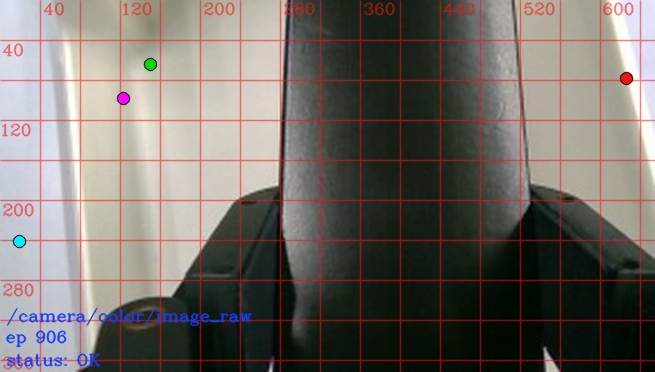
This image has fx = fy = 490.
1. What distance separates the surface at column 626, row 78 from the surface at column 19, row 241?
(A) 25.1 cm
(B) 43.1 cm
(A) 25.1 cm
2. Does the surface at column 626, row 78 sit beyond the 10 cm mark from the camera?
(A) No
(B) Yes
(B) Yes
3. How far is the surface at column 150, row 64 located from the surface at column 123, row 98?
2.2 cm
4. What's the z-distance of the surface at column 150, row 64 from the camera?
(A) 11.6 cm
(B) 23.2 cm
(B) 23.2 cm
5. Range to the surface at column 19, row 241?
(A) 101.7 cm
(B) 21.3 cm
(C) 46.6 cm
(B) 21.3 cm
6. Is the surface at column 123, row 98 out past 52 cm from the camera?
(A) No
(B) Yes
(A) No
